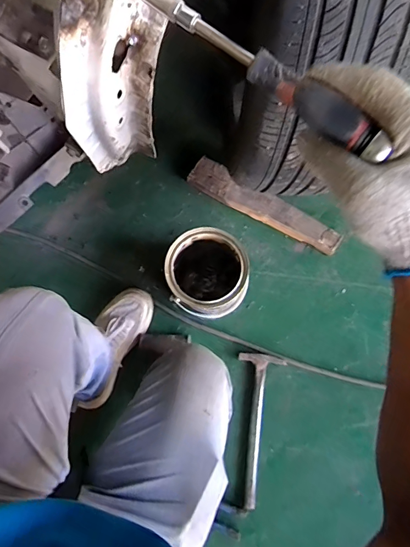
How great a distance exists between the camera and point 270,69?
25.0 cm

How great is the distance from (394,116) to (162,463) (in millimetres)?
510

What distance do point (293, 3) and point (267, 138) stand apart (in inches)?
6.51

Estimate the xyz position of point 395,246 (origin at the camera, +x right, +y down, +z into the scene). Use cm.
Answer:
(12.7, -1.8, 25.6)

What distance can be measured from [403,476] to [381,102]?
0.27 metres

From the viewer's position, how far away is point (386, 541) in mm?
283

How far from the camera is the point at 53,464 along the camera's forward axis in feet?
1.54

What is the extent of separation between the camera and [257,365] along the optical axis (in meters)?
0.82

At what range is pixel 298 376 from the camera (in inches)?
32.53

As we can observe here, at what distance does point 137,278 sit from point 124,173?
0.27 m

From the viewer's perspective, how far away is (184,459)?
54.5cm

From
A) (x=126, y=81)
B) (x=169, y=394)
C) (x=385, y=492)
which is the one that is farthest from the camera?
(x=169, y=394)

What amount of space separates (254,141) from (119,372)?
1.818ft

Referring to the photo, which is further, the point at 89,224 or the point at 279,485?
the point at 89,224

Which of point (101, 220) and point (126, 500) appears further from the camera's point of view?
point (101, 220)

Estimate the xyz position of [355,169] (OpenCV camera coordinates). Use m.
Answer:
(0.095, -0.066, 0.242)

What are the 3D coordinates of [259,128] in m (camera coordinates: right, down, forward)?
(0.076, -0.203, 0.538)

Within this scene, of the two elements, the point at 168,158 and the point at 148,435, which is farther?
the point at 168,158

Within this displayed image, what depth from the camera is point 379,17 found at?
41.7 centimetres

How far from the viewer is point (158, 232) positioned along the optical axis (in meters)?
0.93

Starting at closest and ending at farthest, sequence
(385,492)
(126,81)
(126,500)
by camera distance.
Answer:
(385,492), (126,81), (126,500)

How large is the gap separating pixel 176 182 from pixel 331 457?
0.71 metres

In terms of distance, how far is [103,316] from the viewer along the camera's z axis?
0.82 m
